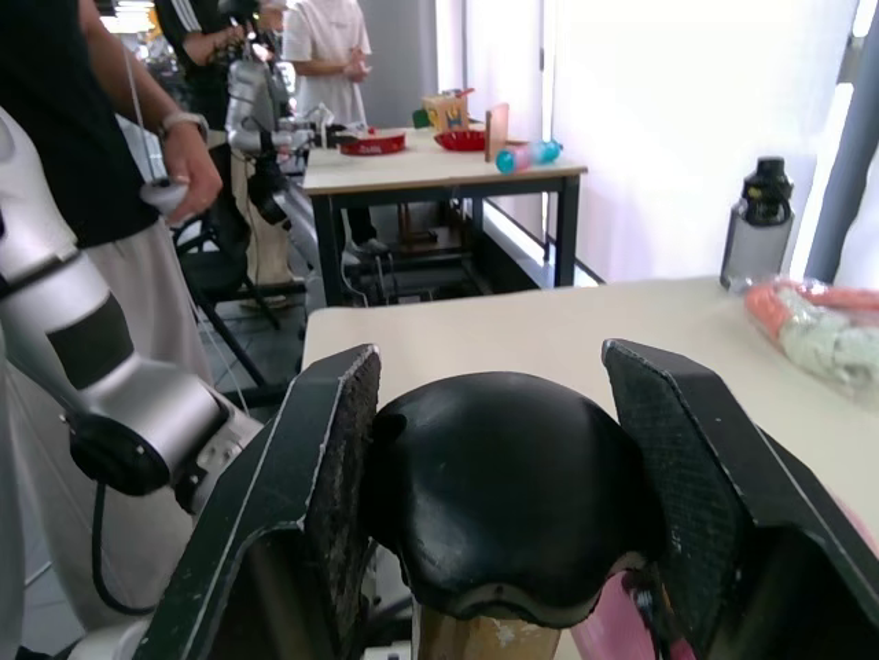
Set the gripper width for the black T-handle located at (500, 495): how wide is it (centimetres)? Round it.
4
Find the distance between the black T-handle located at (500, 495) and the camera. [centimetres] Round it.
7
